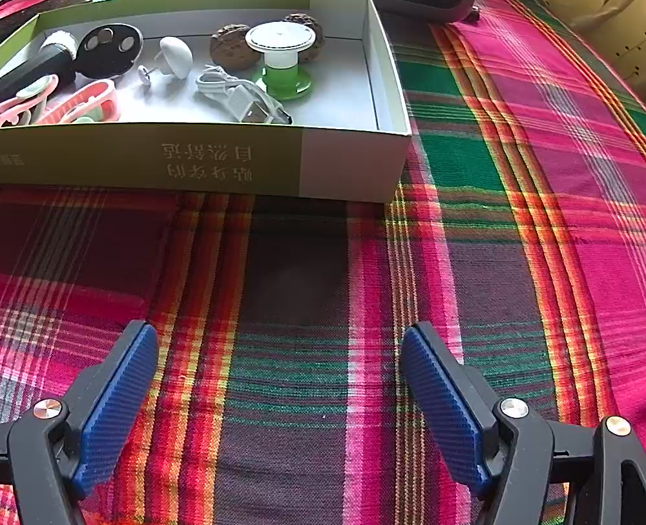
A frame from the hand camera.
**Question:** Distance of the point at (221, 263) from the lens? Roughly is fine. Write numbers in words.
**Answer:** one hundred thirty-eight millimetres

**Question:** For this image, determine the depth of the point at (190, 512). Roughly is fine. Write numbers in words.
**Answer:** ninety-three millimetres

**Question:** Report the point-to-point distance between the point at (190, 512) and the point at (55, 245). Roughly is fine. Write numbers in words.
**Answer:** one hundred thirteen millimetres

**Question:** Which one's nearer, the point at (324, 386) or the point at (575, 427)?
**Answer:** the point at (575, 427)

